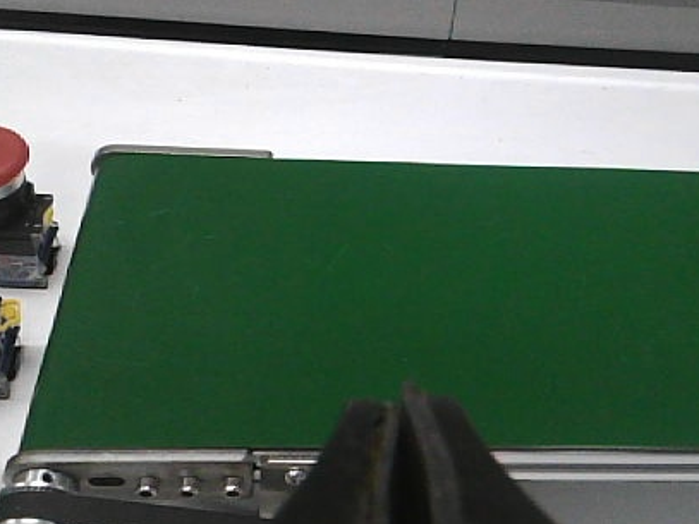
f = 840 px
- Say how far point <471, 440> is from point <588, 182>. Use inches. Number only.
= 12.3
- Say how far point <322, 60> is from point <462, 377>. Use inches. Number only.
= 12.0
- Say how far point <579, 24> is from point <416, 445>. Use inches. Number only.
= 20.0
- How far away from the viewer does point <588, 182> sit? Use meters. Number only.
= 0.389
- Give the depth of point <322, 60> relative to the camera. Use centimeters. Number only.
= 55.7
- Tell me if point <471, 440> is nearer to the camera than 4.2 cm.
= no
